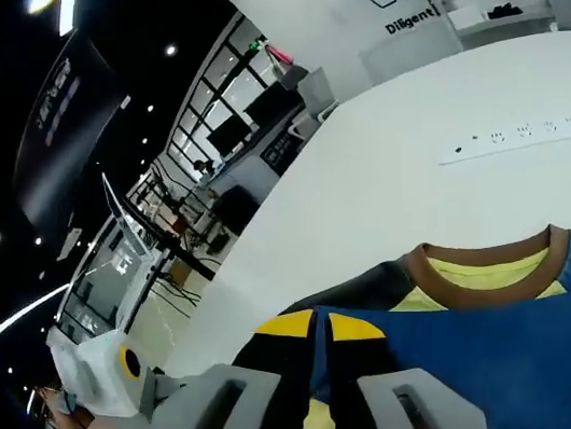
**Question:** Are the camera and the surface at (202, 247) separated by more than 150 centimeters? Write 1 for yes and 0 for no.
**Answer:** 1

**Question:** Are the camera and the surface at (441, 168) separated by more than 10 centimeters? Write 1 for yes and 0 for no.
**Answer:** 1

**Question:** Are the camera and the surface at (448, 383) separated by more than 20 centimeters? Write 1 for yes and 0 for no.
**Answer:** 0

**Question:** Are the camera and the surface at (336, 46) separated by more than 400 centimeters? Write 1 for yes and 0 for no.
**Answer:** 0

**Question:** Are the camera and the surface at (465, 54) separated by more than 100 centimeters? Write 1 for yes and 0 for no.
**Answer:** 0

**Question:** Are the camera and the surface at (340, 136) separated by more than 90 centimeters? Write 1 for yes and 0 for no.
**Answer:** 0

